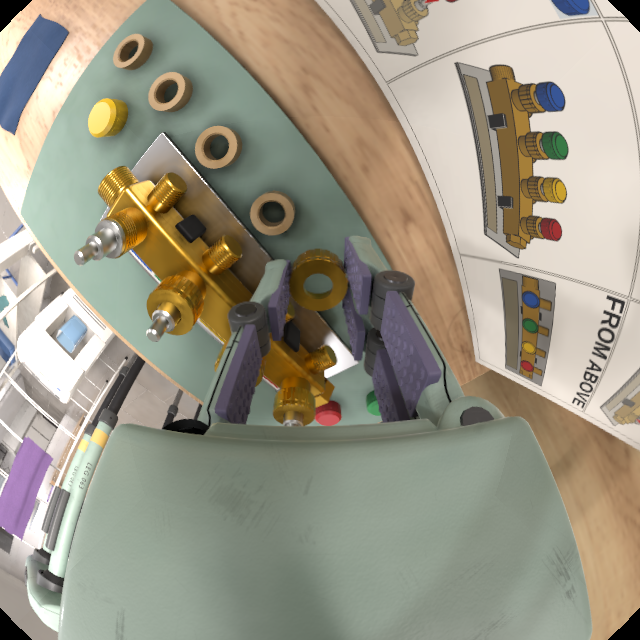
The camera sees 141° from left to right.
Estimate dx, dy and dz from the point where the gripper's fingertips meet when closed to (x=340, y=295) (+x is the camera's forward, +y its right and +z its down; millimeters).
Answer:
(7, 12, 3)

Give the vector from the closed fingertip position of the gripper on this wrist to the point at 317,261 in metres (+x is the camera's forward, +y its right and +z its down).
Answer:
(-0.005, 0.000, -0.013)

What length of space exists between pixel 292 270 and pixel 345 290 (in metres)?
0.03

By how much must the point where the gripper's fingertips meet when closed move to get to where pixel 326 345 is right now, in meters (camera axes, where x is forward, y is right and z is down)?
(0.073, 0.006, 0.035)

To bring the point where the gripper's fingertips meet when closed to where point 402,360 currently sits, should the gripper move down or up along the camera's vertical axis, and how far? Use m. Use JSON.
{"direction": "down", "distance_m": 0.027}

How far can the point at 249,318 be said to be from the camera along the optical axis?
9.2 centimetres

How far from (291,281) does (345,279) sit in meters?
0.03

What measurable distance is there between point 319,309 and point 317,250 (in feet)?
0.10

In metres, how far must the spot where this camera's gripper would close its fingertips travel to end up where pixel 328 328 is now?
0.09

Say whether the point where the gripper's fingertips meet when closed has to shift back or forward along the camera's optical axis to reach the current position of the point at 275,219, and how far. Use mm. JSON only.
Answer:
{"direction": "forward", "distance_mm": 36}

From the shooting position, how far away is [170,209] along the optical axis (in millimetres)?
138

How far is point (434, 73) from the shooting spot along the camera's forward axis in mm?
82

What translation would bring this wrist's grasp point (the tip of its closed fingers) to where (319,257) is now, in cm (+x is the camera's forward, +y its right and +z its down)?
(-0.4, 0.1, -1.5)

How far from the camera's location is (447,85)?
0.274ft

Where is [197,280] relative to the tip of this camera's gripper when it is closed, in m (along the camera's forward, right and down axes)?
(0.010, -0.071, -0.008)

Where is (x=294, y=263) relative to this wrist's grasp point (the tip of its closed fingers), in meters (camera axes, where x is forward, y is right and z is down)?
(0.007, -0.013, -0.015)

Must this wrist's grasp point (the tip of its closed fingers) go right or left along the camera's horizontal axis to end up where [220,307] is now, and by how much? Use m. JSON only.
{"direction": "left", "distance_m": 0.062}

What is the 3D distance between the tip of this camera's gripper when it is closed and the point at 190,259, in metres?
0.08

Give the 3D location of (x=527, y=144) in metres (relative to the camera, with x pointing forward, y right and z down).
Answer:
(0.076, 0.100, -0.085)

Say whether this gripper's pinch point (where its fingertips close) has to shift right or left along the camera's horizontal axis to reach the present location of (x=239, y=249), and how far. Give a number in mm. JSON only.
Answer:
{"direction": "left", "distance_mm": 50}
